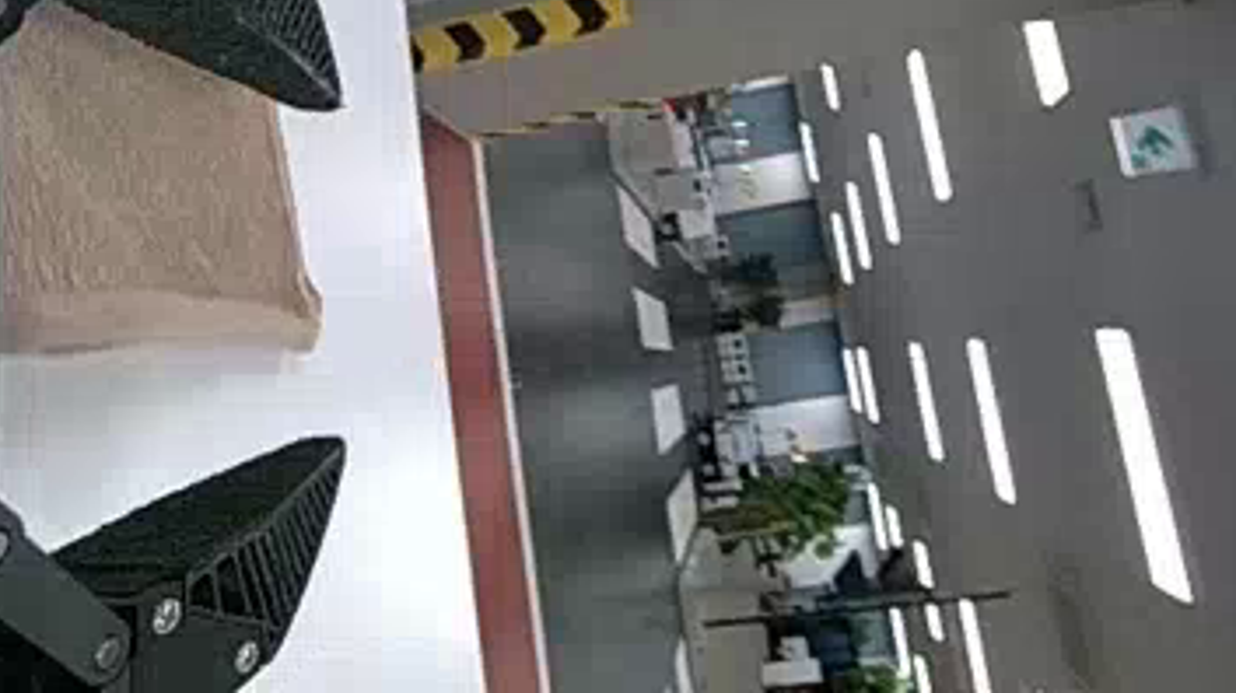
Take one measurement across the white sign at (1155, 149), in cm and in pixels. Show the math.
Physical span ≈ 21.8 cm
Opposite edges: (1148, 114), (1160, 172)
Apparent span = √((1160 − 1148)² + (172 − 114)²) = 59 px
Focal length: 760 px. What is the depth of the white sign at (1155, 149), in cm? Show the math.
Distance from the camera = focal length × physical span / apparent span = 760 × 21.8 / 59 = 280.8 cm
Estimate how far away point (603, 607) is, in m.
3.93
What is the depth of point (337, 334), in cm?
39.2
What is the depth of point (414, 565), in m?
0.43
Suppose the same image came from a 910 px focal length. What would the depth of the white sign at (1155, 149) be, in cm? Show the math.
Distance from the camera = focal length × physical span / apparent span = 910 × 21.8 / 59 = 336.2 cm
